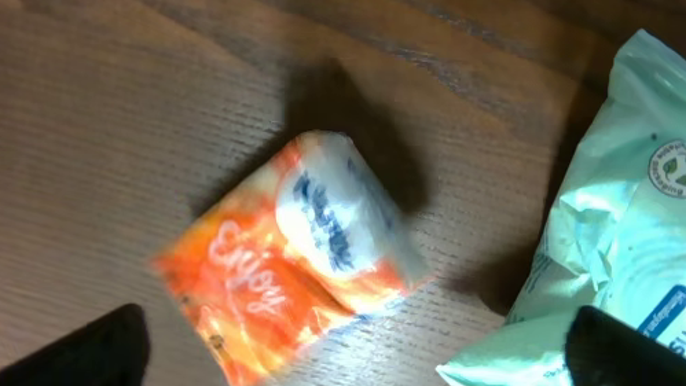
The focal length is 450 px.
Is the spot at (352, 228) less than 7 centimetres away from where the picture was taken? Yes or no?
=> no
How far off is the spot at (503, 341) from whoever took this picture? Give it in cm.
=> 13.6
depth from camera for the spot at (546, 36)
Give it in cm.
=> 12.5
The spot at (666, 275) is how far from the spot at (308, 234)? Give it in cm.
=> 9.7
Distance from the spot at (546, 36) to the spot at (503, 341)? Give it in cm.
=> 9.2
